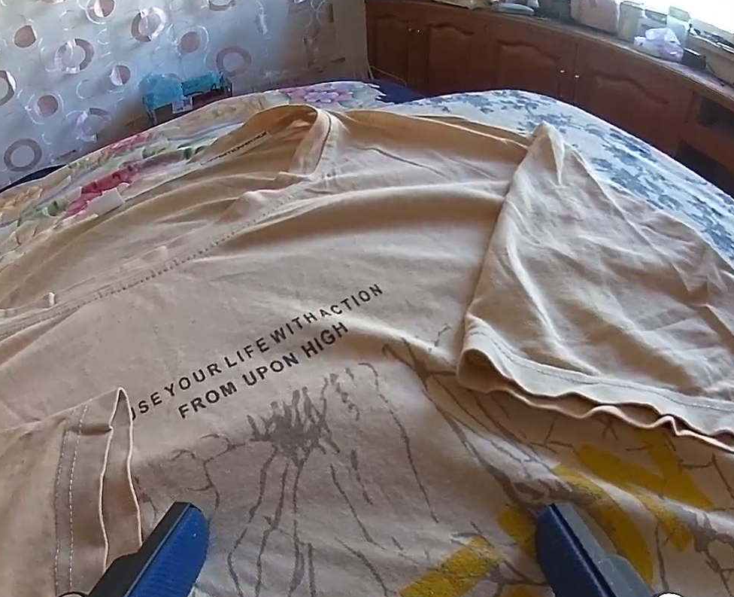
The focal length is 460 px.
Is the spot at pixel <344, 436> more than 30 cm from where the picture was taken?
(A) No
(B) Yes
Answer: (A)
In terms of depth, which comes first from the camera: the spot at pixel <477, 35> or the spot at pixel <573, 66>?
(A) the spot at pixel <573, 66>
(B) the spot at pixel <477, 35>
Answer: (A)
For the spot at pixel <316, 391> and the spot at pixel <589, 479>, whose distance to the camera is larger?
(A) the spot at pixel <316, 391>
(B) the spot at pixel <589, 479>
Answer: (A)
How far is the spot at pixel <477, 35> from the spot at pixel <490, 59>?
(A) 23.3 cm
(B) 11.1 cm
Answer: (B)
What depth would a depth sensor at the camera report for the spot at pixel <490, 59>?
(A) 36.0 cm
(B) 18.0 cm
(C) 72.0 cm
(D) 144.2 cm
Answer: (D)
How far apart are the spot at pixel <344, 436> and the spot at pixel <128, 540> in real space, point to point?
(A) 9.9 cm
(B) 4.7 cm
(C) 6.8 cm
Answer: (C)
